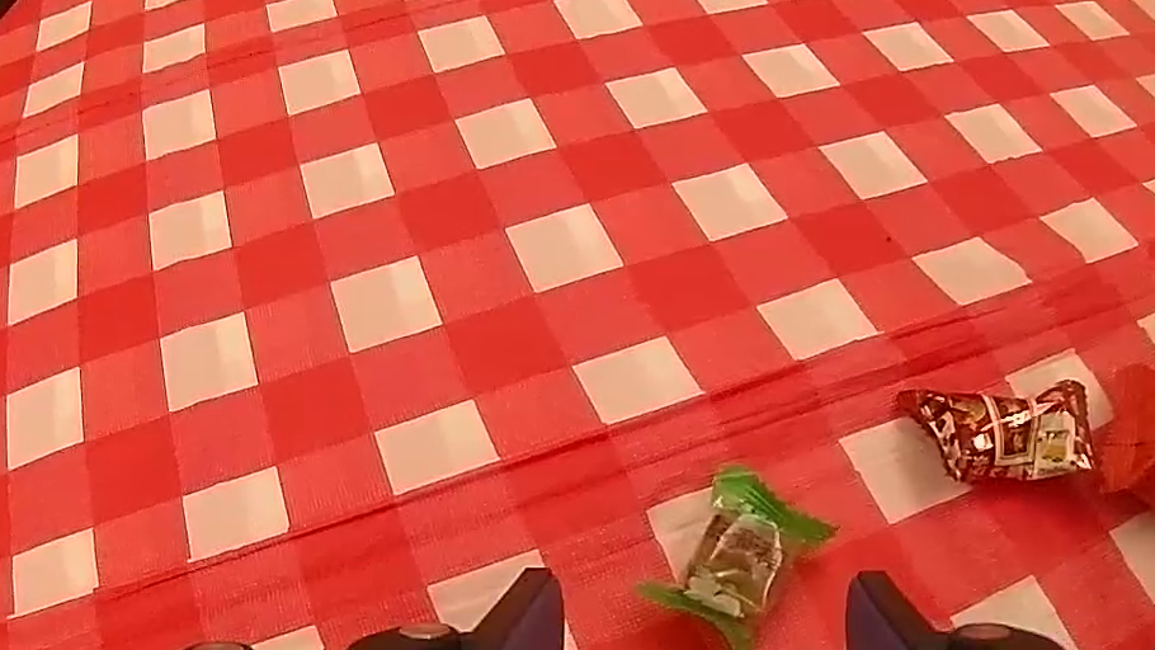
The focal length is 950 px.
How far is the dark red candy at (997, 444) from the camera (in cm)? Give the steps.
Actual span ≈ 2.2 cm
Opposite edges: (995, 395), (1000, 479)
Span in the image = √((1000 − 995)² + (479 − 395)²) = 84 px
Distance = focal length × actual span / span in the image = 950 × 2.2 / 84 = 24.9 cm
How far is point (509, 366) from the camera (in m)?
0.251
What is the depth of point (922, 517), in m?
0.235
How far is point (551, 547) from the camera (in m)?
0.220
